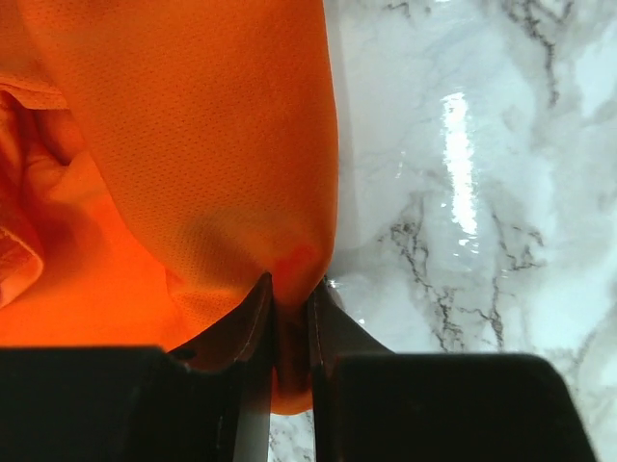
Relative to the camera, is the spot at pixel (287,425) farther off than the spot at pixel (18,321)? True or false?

true

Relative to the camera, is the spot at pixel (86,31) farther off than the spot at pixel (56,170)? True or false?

false

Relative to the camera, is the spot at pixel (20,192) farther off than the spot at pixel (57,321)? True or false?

false

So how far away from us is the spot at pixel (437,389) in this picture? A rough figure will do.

around 0.03 m

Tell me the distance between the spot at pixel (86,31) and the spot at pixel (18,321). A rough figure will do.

around 0.13 m

